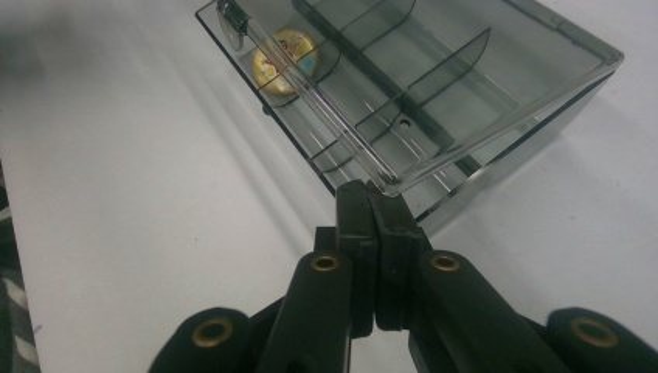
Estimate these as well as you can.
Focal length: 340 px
Q: Say the depth of the spot at pixel (587,25).
A: 19.6 cm
Q: Depth reading at the spot at pixel (425,66)?
A: 20.7 cm
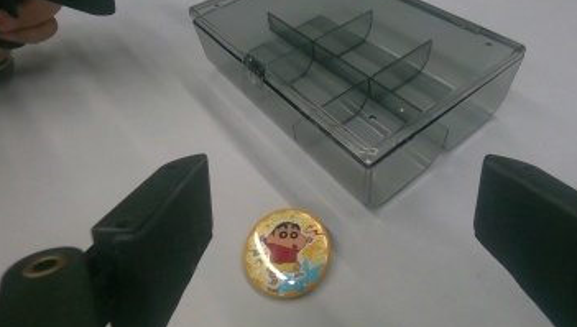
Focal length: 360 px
Q: Say the depth of the spot at pixel (212,138).
A: 24.4 cm
Q: Depth reading at the spot at pixel (393,252)?
A: 17.8 cm
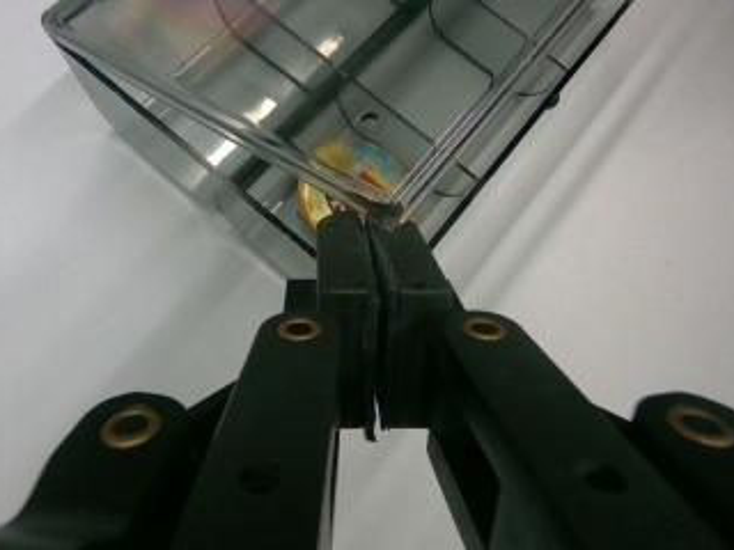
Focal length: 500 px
Q: Say the depth of the spot at pixel (19,418).
A: 14.8 cm
Q: Depth reading at the spot at pixel (349,24)?
A: 20.5 cm
